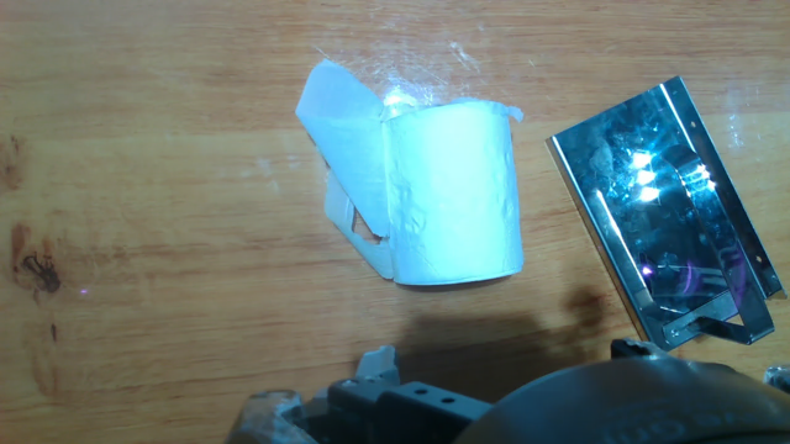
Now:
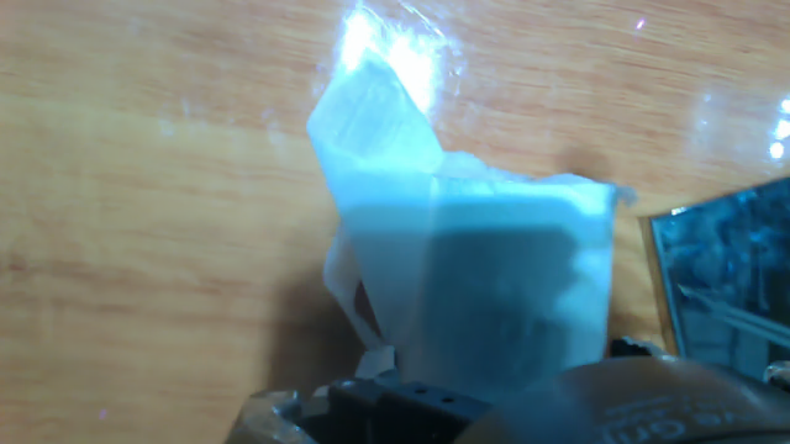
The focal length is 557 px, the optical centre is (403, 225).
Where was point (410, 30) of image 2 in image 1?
[359, 43]
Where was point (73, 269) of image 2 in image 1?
[158, 249]
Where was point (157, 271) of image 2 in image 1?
[215, 241]
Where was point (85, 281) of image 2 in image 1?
[167, 257]
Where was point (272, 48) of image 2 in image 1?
[268, 73]
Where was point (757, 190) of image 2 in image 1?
[626, 103]
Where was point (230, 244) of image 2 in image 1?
[262, 213]
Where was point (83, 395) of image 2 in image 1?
[176, 340]
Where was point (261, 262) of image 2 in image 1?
[285, 221]
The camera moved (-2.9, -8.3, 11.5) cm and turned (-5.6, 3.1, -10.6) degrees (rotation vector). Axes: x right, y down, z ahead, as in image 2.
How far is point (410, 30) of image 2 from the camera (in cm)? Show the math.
Same point in image 1: (359, 43)
Lens distortion: small
Without the rotation = (359, 43) rotated by (5.6, -3.1, 10.6) degrees = (367, -28)
Disparity in y = -28 − 30 = -58 px
Pixels from centre = -28 − 225 = -253 px
Depth = (focal length × move down − pixels from centre × move ahead) ÷ disparity = (557 × (-8.3) − (-253) × 11.5) ÷ (-58) = (-4623.1 − (-2909.5)) ÷ (-58) = -1713.6 ÷ (-58) = 29.5 cm
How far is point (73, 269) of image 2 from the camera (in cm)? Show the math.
Same point in image 1: (158, 249)
Lens distortion: small
Without the rotation = (158, 249) rotated by (5.6, -3.1, 10.6) degrees = (125, 145)
Disparity in y = 145 − 269 = -124 px
Pixels from centre = 145 − 225 = -80 px
Depth = (focal length × move down − pixels from centre × move ahead) ÷ disparity = (557 × (-8.3) − (-80) × 11.5) ÷ (-124) = (-4623.1 − (-920)) ÷ (-124) = -3703.1 ÷ (-124) = 29.9 cm
